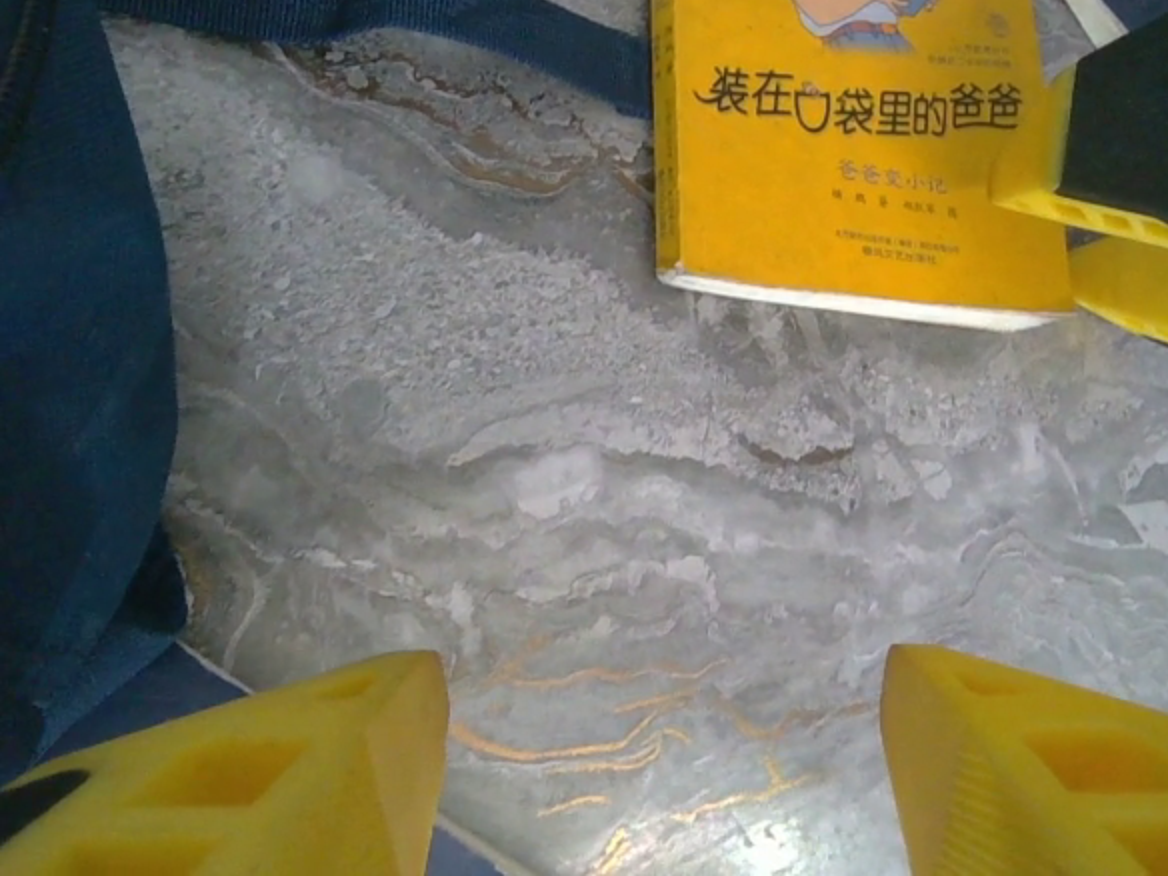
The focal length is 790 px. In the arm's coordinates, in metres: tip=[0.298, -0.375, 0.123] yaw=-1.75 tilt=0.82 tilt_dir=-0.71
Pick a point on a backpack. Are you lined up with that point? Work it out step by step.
Backpack: pixel (91, 577)
Spot straight below the gripper: (439, 632)
Offset right in the picture ≈ -0.066 m
Offset up in the picture ≈ 0.013 m
Picture right, in the arm's axes = (cos(yaw), sin(yaw)) = (cos(-1.75), sin(-1.75)) = (-0.178, -0.984)
Picture up, in the arm's axes = (-sin(yaw), cos(yaw)) = (0.984, -0.178)
Move = offset right * picture right + offset up * picture up = -0.066 * (-0.178, -0.984) + 0.013 * (0.984, -0.178) = (0.025, 0.063) m
New position = tip + move = (0.298, -0.375) + (0.025, 0.063) = (0.323, -0.312) m
Distance to move = sqrt(0.025^2 + 0.063^2) = 0.068 m
Lined up (within 0.02 m)? 0.068 >= 0.02, so no
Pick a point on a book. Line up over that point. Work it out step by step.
Book: pixel (847, 61)
Spot straight below the gripper: (439, 632)
Offset right in the picture ≈ 0.104 m
Offset up in the picture ≈ 0.164 m
Picture right, in the arm's axes = (cos(yaw), sin(yaw)) = (cos(-1.75), sin(-1.75)) = (-0.178, -0.984)
Picture up, in the arm's axes = (-sin(yaw), cos(yaw)) = (0.984, -0.178)
Move = offset right * picture right + offset up * picture up = 0.104 * (-0.178, -0.984) + 0.164 * (0.984, -0.178) = (0.143, -0.132) m
New position = tip + move = (0.298, -0.375) + (0.143, -0.132) = (0.441, -0.507) m
Distance to move = sqrt(0.143^2 + (-0.132)^2) = 0.195 m
Lined up before the move (within 0.02 m)? 0.195 >= 0.02, so no
